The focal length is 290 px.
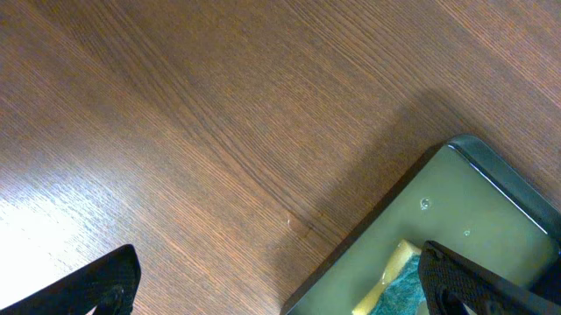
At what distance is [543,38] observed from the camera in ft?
0.98

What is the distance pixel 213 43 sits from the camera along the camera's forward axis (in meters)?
0.30

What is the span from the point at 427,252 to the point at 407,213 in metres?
0.22

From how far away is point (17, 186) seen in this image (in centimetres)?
30.0

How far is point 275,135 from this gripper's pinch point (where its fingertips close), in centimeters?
21.2

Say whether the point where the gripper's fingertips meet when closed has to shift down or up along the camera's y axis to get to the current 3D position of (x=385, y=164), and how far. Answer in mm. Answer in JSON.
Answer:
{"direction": "up", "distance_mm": 28}

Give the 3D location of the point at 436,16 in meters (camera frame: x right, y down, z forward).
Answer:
(0.164, -0.151, 0.298)

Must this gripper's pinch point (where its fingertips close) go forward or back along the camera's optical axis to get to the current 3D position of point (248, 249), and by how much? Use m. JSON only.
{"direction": "forward", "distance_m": 0.204}

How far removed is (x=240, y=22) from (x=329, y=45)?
97 millimetres

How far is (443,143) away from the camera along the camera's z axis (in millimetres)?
281

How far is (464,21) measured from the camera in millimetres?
298

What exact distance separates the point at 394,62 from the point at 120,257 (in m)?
0.30

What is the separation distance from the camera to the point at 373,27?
0.30m

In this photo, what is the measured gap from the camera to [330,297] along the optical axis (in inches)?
11.62

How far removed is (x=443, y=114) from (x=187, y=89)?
271 millimetres

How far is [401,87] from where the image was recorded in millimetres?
298

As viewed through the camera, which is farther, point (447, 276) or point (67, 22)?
point (67, 22)

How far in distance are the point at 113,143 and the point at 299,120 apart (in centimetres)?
19.8

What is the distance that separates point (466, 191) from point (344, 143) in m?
0.14

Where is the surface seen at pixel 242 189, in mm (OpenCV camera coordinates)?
(-41, 33, 299)

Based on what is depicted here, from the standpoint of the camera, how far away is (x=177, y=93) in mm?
300

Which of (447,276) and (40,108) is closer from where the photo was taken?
(447,276)

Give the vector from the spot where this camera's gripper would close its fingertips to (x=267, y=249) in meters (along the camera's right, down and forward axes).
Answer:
(-0.013, 0.063, 0.204)

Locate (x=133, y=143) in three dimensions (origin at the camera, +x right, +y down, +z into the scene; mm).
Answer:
(-156, -16, 300)

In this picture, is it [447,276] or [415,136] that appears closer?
[447,276]
